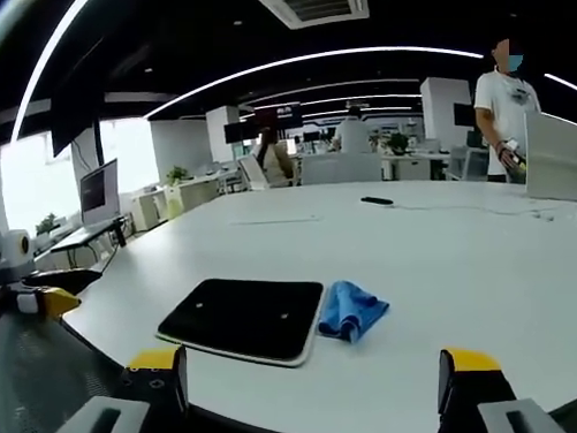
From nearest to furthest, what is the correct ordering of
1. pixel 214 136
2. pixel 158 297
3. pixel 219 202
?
1. pixel 158 297
2. pixel 219 202
3. pixel 214 136

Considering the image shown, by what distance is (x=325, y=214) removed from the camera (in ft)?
2.433

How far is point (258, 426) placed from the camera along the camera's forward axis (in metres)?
0.154

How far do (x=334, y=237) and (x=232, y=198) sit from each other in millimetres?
923

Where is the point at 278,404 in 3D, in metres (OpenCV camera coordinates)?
(-0.012, 0.174, 0.177)

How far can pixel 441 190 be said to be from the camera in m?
0.850

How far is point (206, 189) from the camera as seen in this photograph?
458.7cm

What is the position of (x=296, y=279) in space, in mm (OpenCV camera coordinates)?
(13, 105, 399)

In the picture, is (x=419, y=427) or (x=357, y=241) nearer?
(x=419, y=427)

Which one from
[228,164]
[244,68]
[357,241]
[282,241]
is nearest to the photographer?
[357,241]

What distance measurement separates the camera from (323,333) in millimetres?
263

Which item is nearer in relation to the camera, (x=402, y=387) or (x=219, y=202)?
(x=402, y=387)

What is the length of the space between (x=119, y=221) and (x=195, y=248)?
49.1 centimetres

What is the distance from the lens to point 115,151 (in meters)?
4.325

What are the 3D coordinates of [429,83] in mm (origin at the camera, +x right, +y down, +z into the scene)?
(3426, -3475, 4706)

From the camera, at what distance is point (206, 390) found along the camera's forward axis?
198 mm

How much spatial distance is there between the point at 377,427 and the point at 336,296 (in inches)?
7.39

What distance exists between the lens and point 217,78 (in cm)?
437.9

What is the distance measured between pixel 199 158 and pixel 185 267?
268.56 inches

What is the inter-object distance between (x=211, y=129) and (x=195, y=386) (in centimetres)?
722.9

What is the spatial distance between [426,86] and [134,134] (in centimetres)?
727.8

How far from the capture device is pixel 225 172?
4.577 metres

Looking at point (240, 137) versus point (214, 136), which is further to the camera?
point (214, 136)
